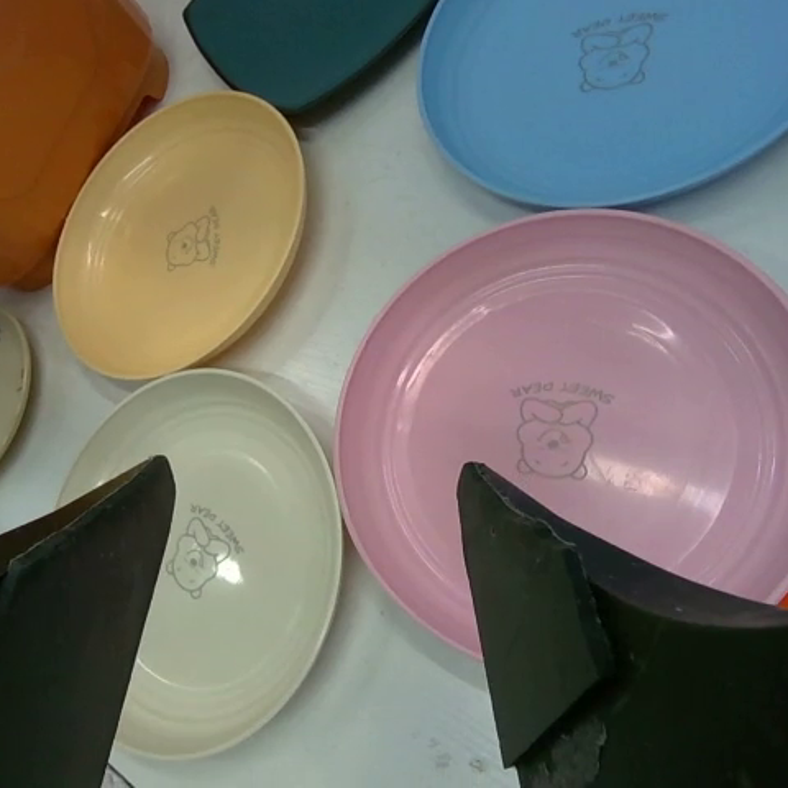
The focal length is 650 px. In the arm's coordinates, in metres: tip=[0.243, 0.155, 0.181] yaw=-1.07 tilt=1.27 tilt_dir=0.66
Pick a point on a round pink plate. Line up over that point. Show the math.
Round pink plate: pixel (606, 357)
Spot straight below the gripper: (492, 551)
Error right in the image ≈ 0.059 m
Error up in the image ≈ 0.082 m
Image right, in the arm's axes = (cos(yaw), sin(yaw)) = (cos(-1.07), sin(-1.07)) = (0.480, -0.877)
Image up, in the arm's axes = (-sin(yaw), cos(yaw)) = (0.877, 0.480)
Move = error right × image right + error up × image up = 0.059 × (0.480, -0.877) + 0.082 × (0.877, 0.480) = (0.100, -0.012) m
Target = tip + move = (0.243, 0.155) + (0.100, -0.012) = (0.343, 0.143) m
Distance to move = √(0.100² + (-0.012)²) = 0.101 m
Lined up before the move (within 0.02 m)? 0.101 ≥ 0.02, so no
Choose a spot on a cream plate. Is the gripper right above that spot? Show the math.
Cream plate: pixel (245, 600)
Spot straight below the gripper: (492, 551)
Error right in the image ≈ -0.132 m
Error up in the image ≈ -0.020 m
Image right, in the arm's axes = (cos(yaw), sin(yaw)) = (cos(-1.07), sin(-1.07)) = (0.480, -0.877)
Image up, in the arm's axes = (-sin(yaw), cos(yaw)) = (0.877, 0.480)
Move = error right × image right + error up × image up = -0.132 × (0.480, -0.877) + (-0.020) × (0.877, 0.480) = (-0.081, 0.106) m
Target = tip + move = (0.243, 0.155) + (-0.081, 0.106) = (0.162, 0.261) m
Distance to move = √((-0.081)² + 0.106²) = 0.133 m
Lined up (within 0.02 m)? 0.133 ≥ 0.02, so no
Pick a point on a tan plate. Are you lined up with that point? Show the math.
Tan plate: pixel (183, 230)
Spot straight below the gripper: (492, 551)
Error right in the image ≈ -0.193 m
Error up in the image ≈ 0.221 m
Image right, in the arm's axes = (cos(yaw), sin(yaw)) = (cos(-1.07), sin(-1.07)) = (0.480, -0.877)
Image up, in the arm's axes = (-sin(yaw), cos(yaw)) = (0.877, 0.480)
Move = error right × image right + error up × image up = -0.193 × (0.480, -0.877) + 0.221 × (0.877, 0.480) = (0.101, 0.275) m
Target = tip + move = (0.243, 0.155) + (0.101, 0.275) = (0.344, 0.430) m
Distance to move = √(0.101² + 0.275²) = 0.293 m
Lined up (within 0.02 m)? 0.293 ≥ 0.02, so no
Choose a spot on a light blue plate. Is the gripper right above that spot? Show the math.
Light blue plate: pixel (562, 102)
Spot straight below the gripper: (492, 551)
Error right in the image ≈ 0.055 m
Error up in the image ≈ 0.223 m
Image right, in the arm's axes = (cos(yaw), sin(yaw)) = (cos(-1.07), sin(-1.07)) = (0.480, -0.877)
Image up, in the arm's axes = (-sin(yaw), cos(yaw)) = (0.877, 0.480)
Move = error right × image right + error up × image up = 0.055 × (0.480, -0.877) + 0.223 × (0.877, 0.480) = (0.222, 0.059) m
Target = tip + move = (0.243, 0.155) + (0.222, 0.059) = (0.465, 0.214) m
Distance to move = √(0.222² + 0.059²) = 0.230 m
Lined up (within 0.02 m)? 0.230 ≥ 0.02, so no
